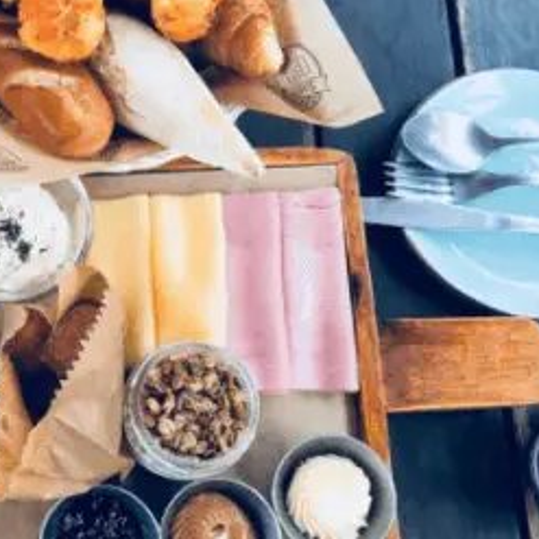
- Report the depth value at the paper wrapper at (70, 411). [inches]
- 35.3 in.
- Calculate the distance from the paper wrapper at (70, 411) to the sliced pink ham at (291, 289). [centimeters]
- 20.2 cm.
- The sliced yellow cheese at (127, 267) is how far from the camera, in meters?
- 1.004 m.
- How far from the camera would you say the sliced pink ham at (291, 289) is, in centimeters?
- 102.5 cm.
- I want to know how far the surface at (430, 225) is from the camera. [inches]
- 42.0 in.
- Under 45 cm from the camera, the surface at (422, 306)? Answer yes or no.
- No.
